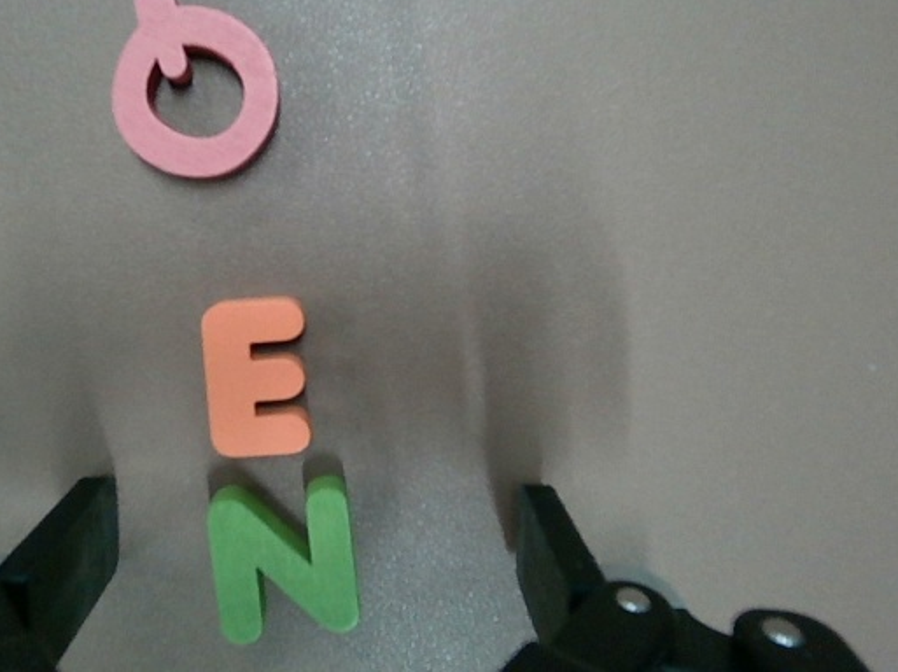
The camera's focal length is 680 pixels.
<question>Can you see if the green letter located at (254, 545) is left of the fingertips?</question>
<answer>Yes</answer>
